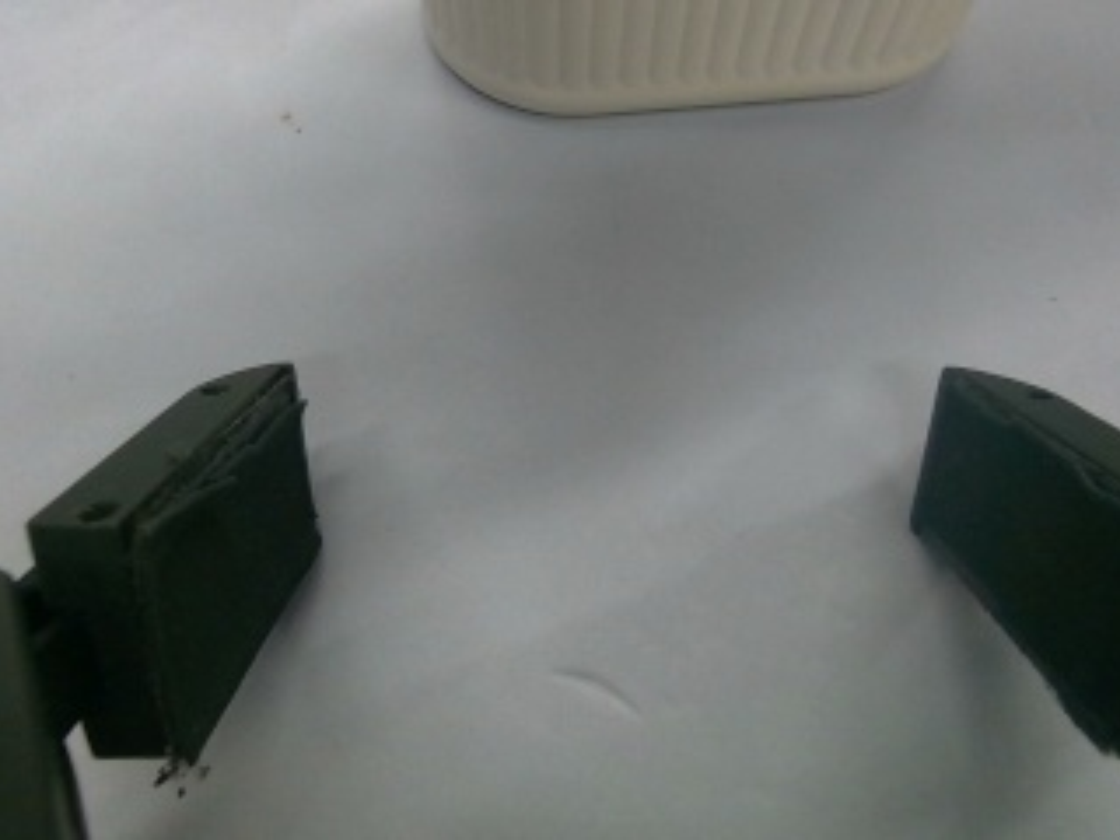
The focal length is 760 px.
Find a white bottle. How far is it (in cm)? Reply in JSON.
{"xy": [565, 57], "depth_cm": 12.0}
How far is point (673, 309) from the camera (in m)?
0.116
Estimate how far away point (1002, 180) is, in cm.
12.8
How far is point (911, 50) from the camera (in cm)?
12.9
